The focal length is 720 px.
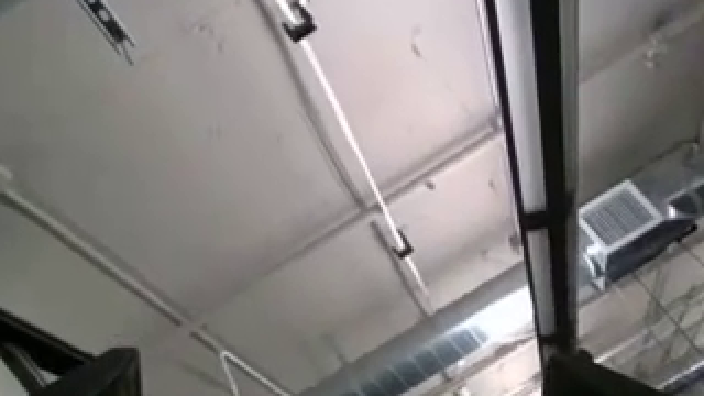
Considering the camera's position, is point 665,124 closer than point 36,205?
No

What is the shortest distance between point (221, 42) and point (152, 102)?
310 millimetres

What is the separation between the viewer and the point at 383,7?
2.566m

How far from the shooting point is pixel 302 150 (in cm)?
290.7

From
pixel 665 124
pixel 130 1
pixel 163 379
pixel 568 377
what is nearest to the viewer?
pixel 568 377

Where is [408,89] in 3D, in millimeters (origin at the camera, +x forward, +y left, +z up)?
(2926, -212, 427)

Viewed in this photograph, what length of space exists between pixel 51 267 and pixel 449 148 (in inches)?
71.04

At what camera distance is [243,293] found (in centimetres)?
344.5

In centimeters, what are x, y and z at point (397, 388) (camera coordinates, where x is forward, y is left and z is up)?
(436.4, -26.9, -117.2)

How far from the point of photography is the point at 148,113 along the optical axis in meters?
2.426

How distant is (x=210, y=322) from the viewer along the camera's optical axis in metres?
3.488

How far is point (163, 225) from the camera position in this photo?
2860 mm

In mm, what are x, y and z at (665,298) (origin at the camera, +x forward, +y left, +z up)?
(5795, -2426, -794)

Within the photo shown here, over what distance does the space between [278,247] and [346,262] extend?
18.70 inches

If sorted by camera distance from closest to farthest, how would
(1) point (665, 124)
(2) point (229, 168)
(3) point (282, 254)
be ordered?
(2) point (229, 168) → (3) point (282, 254) → (1) point (665, 124)

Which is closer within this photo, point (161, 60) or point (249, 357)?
point (161, 60)

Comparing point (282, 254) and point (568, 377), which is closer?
point (568, 377)

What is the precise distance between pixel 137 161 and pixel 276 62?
0.614m

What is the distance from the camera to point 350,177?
124.44 inches

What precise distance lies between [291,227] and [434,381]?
2203 millimetres

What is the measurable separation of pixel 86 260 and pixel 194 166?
61.2 cm

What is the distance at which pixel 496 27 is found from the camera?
163.9 cm

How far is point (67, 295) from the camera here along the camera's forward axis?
290.5cm
